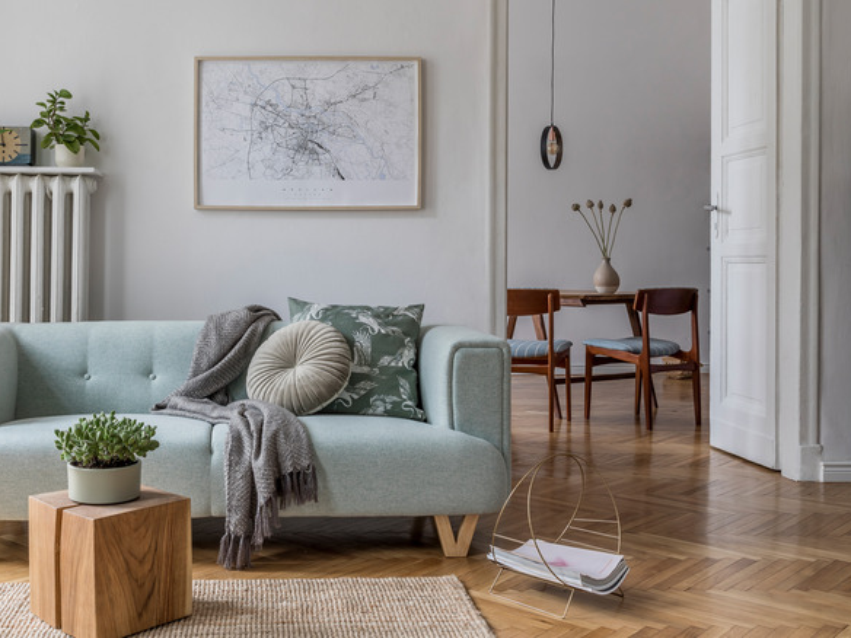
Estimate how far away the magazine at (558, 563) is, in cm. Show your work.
Endpoints: (489, 552), (625, 577)
Physical span ≈ 37.3 cm
Span in the image = √((625 − 489)² + (577 − 552)²) = 138 px
Focal length ≈ 910 px
Distance = focal length × physical span / span in the image = 910 × 37.3 / 138 = 246.0 cm
